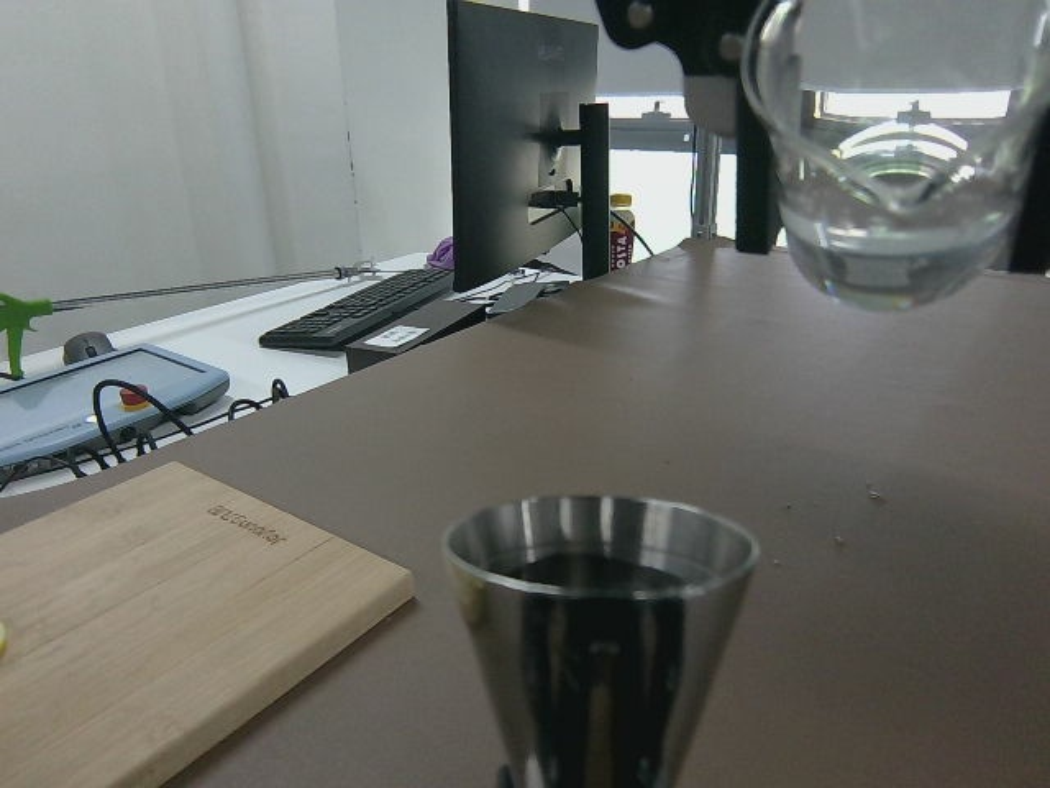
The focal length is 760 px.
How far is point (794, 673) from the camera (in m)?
0.368
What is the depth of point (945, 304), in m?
0.938
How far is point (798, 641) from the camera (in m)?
0.389
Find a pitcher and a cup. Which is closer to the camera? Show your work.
Pitcher: at (893, 146), depth ≈ 12.4 cm
Cup: at (599, 634), depth ≈ 9.7 cm
Depths: 9.7 < 12.4
Closer to the camera: cup
